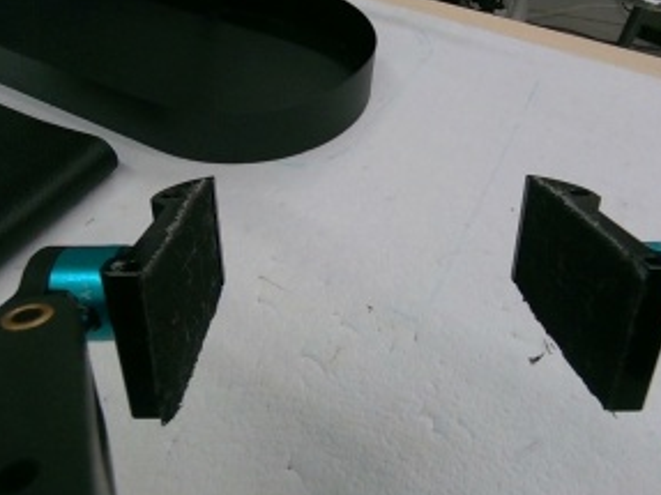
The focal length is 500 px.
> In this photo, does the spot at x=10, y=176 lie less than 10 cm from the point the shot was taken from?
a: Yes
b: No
b
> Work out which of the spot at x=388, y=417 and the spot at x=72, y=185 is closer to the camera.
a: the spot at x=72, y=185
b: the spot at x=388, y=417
b
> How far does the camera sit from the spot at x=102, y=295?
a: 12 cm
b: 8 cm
b
